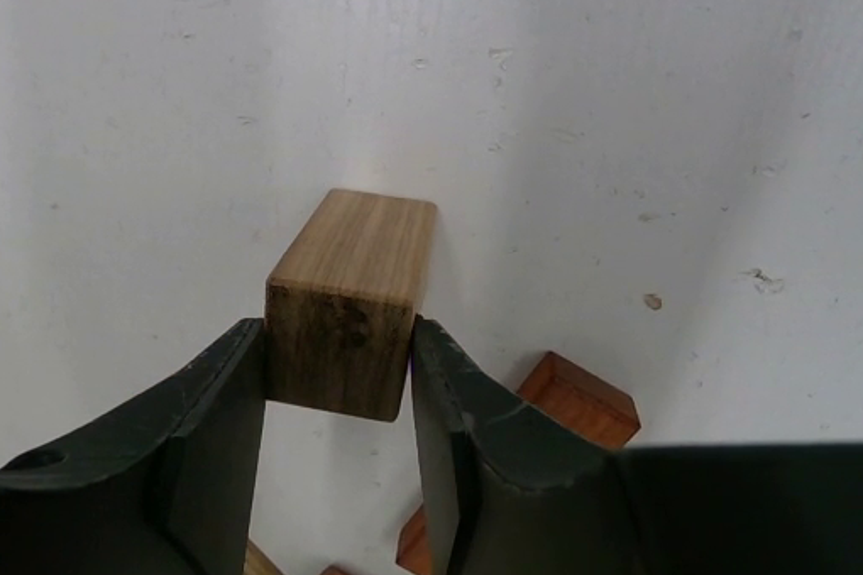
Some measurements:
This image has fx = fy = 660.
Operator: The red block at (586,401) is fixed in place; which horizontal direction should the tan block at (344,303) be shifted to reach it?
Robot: Right.
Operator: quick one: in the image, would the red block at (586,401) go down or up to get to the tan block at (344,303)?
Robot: Up.
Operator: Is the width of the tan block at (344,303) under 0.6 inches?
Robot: No.
